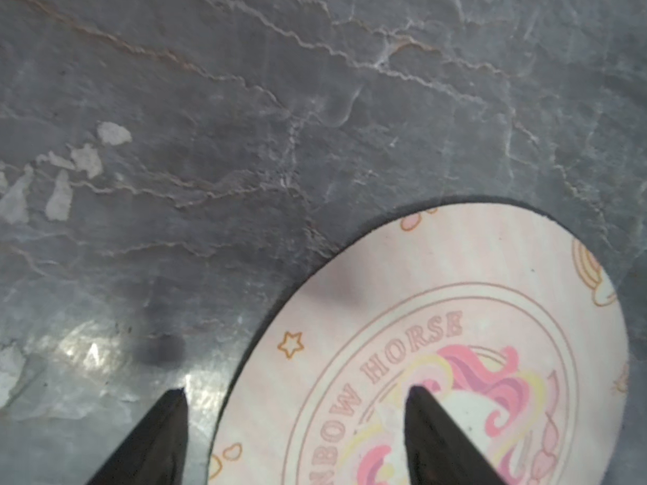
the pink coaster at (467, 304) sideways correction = right by 66 mm
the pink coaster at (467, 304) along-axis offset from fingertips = 39 mm
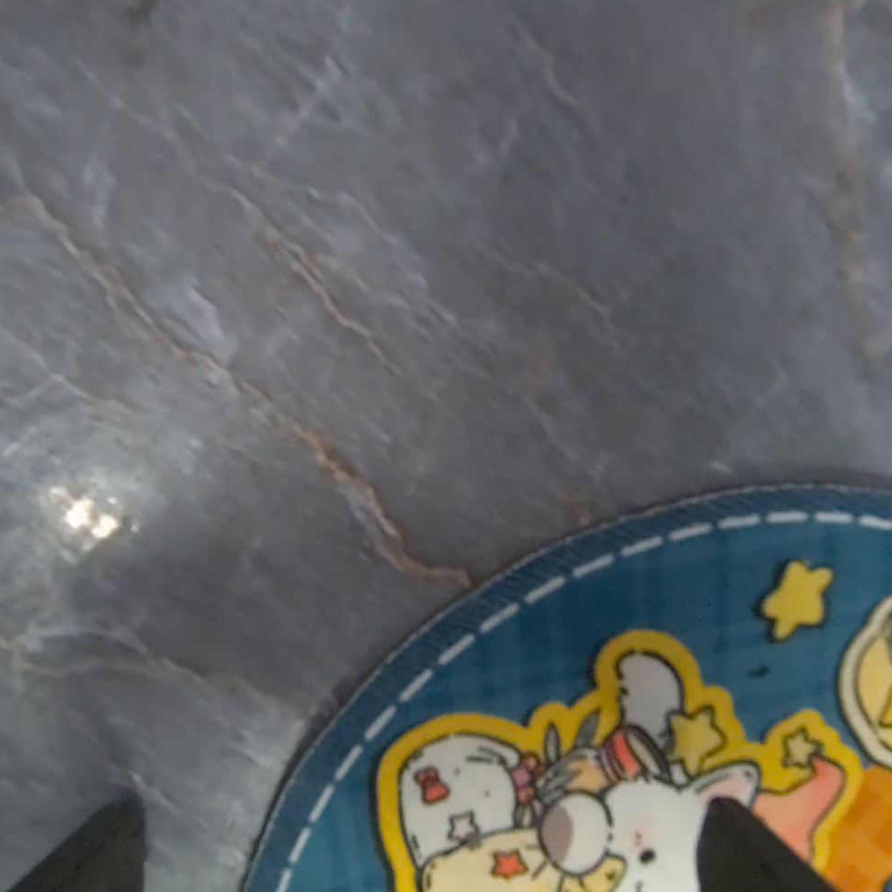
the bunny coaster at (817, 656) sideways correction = right by 72 mm
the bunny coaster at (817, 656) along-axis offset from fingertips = 19 mm
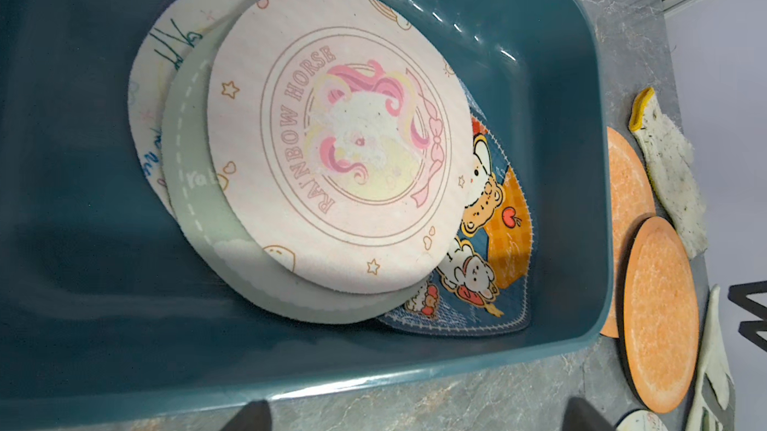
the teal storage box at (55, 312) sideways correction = left by 147 mm
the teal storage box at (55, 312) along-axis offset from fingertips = 57 mm
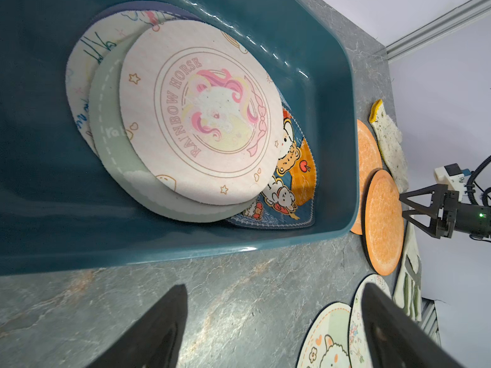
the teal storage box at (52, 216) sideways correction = left by 148 mm
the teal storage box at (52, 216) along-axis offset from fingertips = 55 mm
